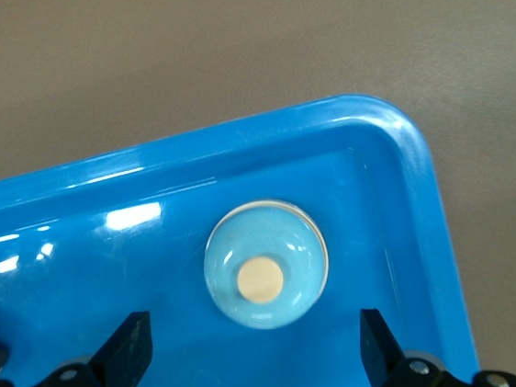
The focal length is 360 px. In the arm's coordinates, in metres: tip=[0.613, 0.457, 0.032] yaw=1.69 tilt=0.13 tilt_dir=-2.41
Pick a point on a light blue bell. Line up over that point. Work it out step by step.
Light blue bell: pixel (264, 275)
Spot straight below the gripper: (255, 316)
Offset right in the picture ≈ 0.007 m
Offset up in the picture ≈ 0.022 m
Picture right, in the arm's axes = (cos(yaw), sin(yaw)) = (cos(1.69), sin(1.69)) = (-0.119, 0.993)
Picture up, in the arm's axes = (-sin(yaw), cos(yaw)) = (-0.993, -0.119)
Move = offset right * picture right + offset up * picture up = 0.007 * (-0.119, 0.993) + 0.022 * (-0.993, -0.119) = (-0.023, 0.004) m
Goal = tip + move = (0.613, 0.457) + (-0.023, 0.004) = (0.590, 0.461) m
Distance to move = sqrt((-0.023)^2 + 0.004^2) = 0.023 m
Lined up before the move (within 0.02 m)? 0.023 >= 0.02, so no
